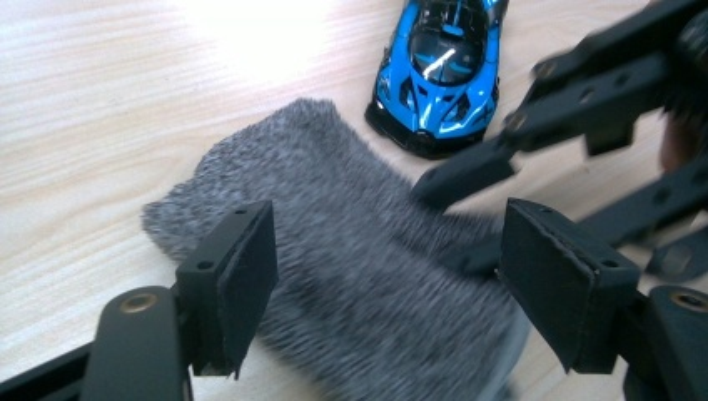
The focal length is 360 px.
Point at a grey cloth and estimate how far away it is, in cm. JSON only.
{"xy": [396, 329], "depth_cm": 11.6}
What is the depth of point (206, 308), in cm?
6.2
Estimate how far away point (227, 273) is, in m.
0.064
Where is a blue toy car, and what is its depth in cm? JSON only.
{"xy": [431, 109], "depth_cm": 18.9}
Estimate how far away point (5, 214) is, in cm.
15.5
